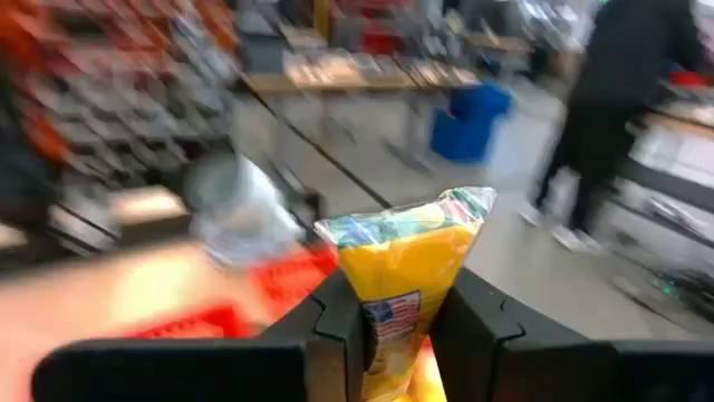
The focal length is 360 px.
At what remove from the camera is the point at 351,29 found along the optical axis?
3134mm

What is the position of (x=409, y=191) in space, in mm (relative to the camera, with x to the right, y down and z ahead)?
(382, -86, 2698)

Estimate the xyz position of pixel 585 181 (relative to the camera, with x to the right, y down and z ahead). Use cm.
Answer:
(137.0, -13.0, 217.2)

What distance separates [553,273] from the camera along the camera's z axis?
2.045 metres

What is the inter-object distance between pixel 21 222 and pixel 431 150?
3169 mm

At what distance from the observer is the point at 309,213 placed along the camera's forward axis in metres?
0.695

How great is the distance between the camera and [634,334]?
66.74 inches

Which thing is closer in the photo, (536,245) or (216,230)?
(216,230)

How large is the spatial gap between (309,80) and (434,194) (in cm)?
122.9

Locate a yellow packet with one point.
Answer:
[405, 262]

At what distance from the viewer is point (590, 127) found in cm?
198.7

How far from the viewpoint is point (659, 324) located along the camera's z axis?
176.7 centimetres

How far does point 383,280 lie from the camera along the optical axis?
74mm

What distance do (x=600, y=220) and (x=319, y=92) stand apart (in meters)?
2.100

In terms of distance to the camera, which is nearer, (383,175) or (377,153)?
(383,175)

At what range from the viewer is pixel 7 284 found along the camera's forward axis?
48.7cm

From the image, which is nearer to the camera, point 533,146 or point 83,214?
point 83,214

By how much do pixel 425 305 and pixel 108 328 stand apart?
503 mm
